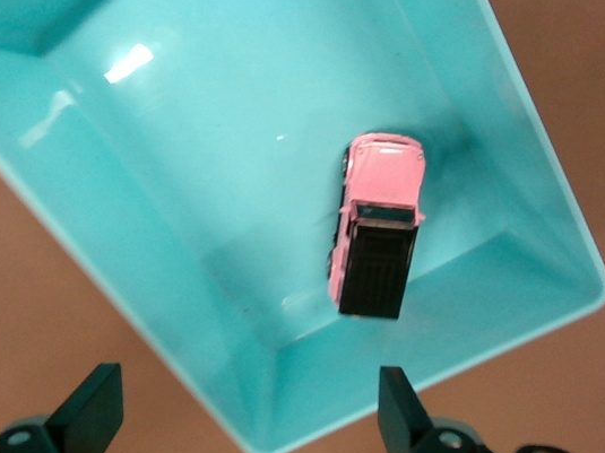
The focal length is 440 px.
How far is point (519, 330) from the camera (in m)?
0.249
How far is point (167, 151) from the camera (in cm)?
31.4
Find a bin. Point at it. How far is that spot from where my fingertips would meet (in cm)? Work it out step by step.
Where the fingertips would meet: pixel (255, 375), depth ≈ 16.4 cm
Bin: pixel (89, 205), depth ≈ 26.0 cm
Forward = object depth - fingertip depth = 26.0 - 16.4 = 9.6 cm
Right of the fingertips ≈ -10.5 cm
Down from the fingertips ≈ -6.7 cm
Distance = √(forward² + right² + down²) = √(9.6² + (-10.5)² + (-6.7)²) = 15.7 cm
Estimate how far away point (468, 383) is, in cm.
38.1
